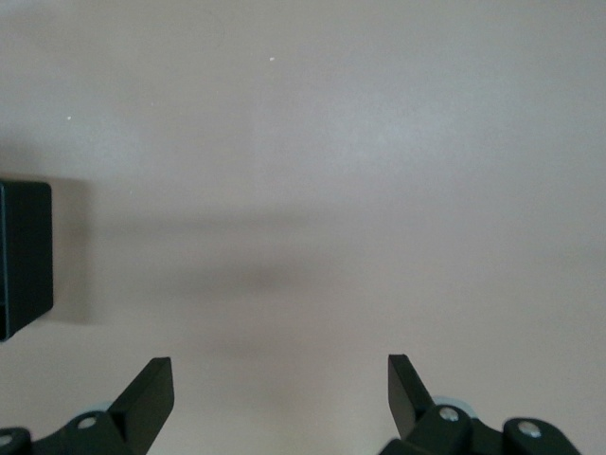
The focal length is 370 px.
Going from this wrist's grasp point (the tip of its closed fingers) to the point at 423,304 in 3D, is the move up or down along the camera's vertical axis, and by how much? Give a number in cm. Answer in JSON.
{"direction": "down", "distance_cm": 6.3}

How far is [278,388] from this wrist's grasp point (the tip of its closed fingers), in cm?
52.1

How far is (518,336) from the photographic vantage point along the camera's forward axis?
592 mm

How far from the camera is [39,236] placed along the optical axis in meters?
0.575

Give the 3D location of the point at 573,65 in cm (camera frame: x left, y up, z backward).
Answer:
(-38.4, 23.4, -52.1)

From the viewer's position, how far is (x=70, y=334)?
64.7 cm

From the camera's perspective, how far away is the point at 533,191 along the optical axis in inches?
21.78

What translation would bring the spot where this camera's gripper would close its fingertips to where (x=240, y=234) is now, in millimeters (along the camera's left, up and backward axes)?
(94, 51, -432)

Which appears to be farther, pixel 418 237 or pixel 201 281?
pixel 201 281

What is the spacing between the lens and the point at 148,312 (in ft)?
2.067

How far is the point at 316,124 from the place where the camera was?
0.559 metres

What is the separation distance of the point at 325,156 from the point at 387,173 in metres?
0.100

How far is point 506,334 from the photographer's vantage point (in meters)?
0.593

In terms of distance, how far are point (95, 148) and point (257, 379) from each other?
471 mm

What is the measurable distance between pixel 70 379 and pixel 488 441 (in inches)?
30.29

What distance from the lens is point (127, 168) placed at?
0.590 meters

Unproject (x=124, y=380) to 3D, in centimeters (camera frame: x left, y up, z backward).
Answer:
(32.6, -27.3, -65.5)

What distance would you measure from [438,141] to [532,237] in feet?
0.689

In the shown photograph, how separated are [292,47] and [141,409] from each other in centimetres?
53.7

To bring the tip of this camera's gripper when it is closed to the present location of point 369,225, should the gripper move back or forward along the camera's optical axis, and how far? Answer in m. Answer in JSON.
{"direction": "forward", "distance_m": 0.416}

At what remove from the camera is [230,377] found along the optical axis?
63.8cm

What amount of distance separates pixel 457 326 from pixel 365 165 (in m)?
0.303

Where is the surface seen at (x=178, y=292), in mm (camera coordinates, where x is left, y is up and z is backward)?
(215, -108, -620)

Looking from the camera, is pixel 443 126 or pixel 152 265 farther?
pixel 152 265
